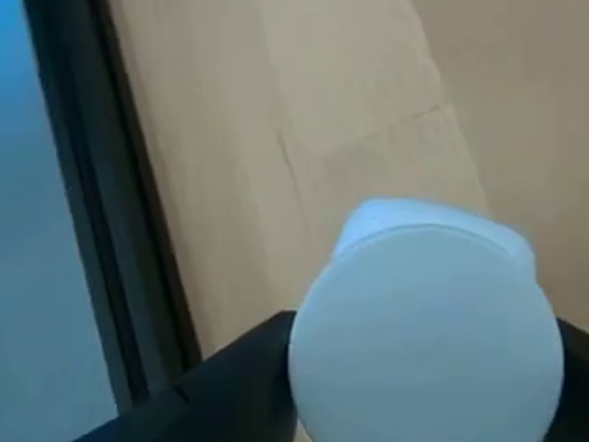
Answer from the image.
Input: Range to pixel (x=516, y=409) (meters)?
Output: 0.083 meters.
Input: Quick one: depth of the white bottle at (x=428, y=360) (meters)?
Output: 0.085 meters.
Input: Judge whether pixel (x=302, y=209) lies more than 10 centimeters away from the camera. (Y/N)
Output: Y.
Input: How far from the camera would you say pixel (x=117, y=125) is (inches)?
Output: 8.0 inches.
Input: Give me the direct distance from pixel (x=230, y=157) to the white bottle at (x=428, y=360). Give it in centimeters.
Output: 12.0 centimeters.
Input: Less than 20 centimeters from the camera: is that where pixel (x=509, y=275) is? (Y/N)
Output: Y.
